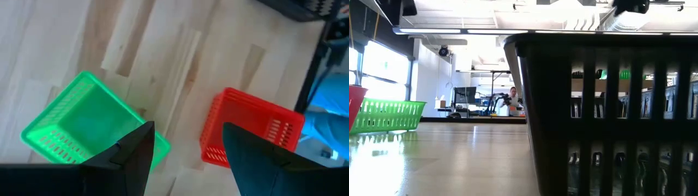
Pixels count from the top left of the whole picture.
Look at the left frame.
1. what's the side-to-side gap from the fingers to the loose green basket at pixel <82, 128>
0.157 m left.
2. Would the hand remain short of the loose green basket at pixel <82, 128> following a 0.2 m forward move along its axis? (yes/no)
No.
